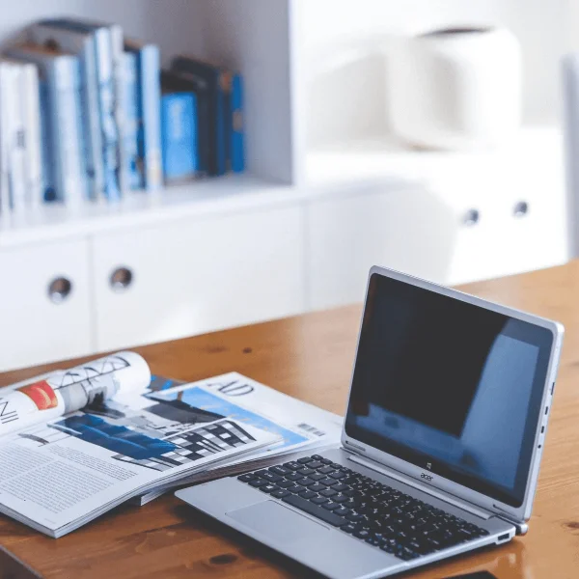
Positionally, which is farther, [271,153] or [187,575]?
[271,153]

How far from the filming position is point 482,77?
4.50m

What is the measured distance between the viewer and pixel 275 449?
1.92 meters

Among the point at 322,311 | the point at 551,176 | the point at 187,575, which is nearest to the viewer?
the point at 187,575

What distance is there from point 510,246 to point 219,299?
3.10 ft

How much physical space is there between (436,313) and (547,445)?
0.88ft

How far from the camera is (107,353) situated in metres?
2.37

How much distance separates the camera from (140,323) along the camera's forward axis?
13.1 feet

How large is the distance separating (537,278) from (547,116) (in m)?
2.49

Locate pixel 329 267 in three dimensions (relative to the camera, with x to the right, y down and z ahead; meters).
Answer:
(0.09, -0.05, 4.32)

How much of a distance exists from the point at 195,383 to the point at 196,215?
183 cm

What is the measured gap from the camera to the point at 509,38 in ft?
15.1

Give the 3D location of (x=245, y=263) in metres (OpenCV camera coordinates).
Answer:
(-0.10, -0.06, 4.13)

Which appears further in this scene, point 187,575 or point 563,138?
point 563,138

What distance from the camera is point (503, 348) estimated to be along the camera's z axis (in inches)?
65.9

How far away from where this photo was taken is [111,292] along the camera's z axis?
12.8ft

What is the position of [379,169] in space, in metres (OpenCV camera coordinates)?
(0.21, -0.29, 4.44)

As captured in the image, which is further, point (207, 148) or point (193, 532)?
point (207, 148)

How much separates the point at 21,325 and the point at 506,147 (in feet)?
4.82

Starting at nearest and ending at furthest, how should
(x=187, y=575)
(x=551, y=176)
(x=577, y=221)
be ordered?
(x=187, y=575) < (x=577, y=221) < (x=551, y=176)

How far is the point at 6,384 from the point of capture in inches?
88.4

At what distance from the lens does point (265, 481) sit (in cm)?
180

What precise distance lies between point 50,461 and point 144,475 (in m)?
0.12
